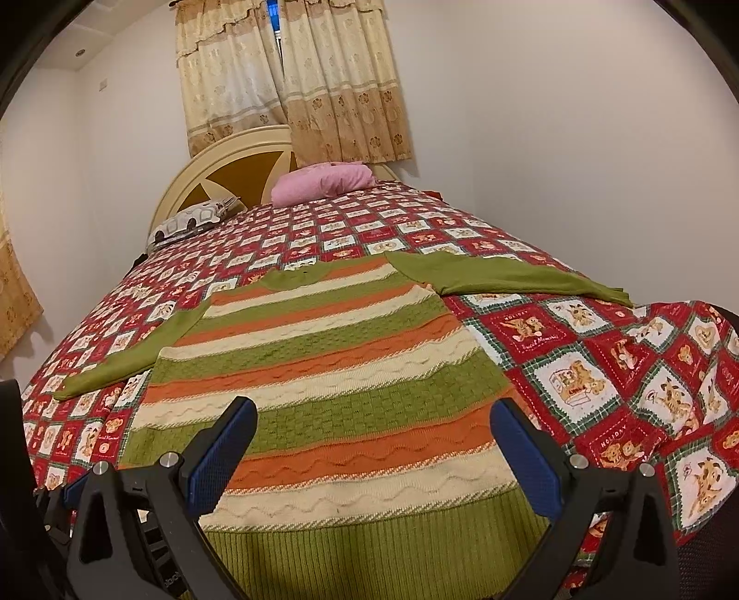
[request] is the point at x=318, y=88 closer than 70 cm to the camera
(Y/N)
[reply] N
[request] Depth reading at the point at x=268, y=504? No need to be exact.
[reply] 18 cm
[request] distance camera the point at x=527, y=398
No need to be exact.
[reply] 22 cm
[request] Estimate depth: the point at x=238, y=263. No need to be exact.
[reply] 69 cm
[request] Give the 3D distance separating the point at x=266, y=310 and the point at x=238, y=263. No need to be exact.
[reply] 34 cm
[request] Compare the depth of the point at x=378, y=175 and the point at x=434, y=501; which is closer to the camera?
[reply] the point at x=434, y=501
